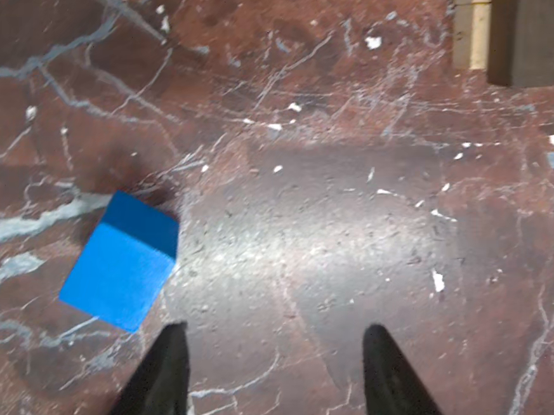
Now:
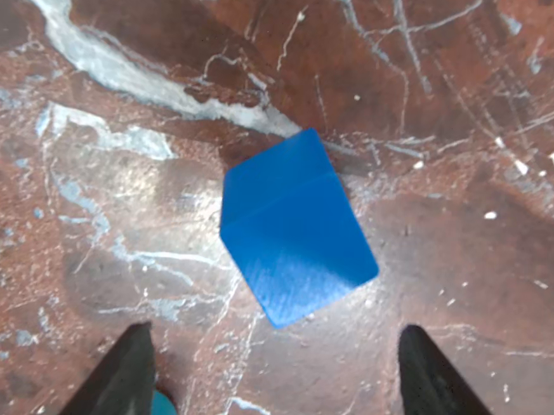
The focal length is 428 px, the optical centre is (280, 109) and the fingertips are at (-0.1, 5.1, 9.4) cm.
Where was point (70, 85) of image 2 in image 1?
out of view
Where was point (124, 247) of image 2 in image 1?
[49, 337]
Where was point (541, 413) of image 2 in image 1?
[421, 274]
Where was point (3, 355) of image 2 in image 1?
out of view
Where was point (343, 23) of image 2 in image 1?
[93, 117]
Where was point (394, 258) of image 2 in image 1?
[232, 236]
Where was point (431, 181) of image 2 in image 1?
[221, 172]
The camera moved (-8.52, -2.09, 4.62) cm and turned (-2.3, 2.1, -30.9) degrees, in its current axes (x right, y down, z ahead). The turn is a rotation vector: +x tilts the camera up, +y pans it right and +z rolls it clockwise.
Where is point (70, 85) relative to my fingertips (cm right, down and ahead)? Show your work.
Same point in image 1: out of view, so can't triangulate
Depth ~ 11.5 cm
Right of the camera = (x - centre x) * depth / focal length = (70 - 280) * 11.5 / 428 = -5.6 cm
Down from the camera = (y - centre y) * depth / focal length = (85 - 109) * 11.5 / 428 = -0.6 cm
Offset = (right, down, depth) - fingertips = (-5.6, -0.6, 11.5) - (-0.1, 5.1, 9.4) = (-5.5, -5.7, 2.1) cm
If I closed now, would that point be between the fingertips? no
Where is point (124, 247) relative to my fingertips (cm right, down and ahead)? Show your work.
Same point in image 1: (49, 337)
Lens distortion: small
Corrected for the turn = (49, 337) rotated by (2.3, -2.1, 30.9) degrees = (-49, 166)
Disparity in x = -49 - 124 = -173 px
Pixels from centre = -49 - 280 = -329 px
Depth = (focal length * move right - pixels from centre * move ahead) / disparity = (428 * (-8.52) - (-329) * 4.62) / (-173) = (-3646.56 - (-1519.98)) / (-173) = -2126.58 / (-173) = 12.3 cm
Right of the camera ~ -4.5 cm
Down from the camera ~ 3.7 cm
Offset = (right, down, depth) - fingertips = (-4.5, 3.7, 12.3) - (-0.1, 5.1, 9.4) = (-4.4, -1.4, 2.9) cm
If I closed now, would that point be between the fingertips? no
